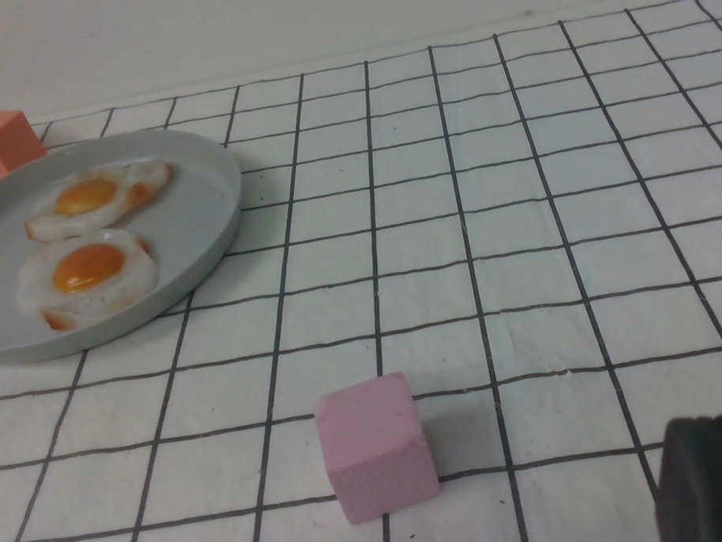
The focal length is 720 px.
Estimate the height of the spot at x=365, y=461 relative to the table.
About 3.4 cm
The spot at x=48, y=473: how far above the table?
About 0.0 cm
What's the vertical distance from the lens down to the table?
About 22.9 cm
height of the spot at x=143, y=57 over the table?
About 1.9 cm
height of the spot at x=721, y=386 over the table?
About 0.0 cm
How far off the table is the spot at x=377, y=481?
About 2.2 cm
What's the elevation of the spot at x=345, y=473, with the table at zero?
About 3.2 cm
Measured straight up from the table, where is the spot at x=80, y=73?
About 1.7 cm
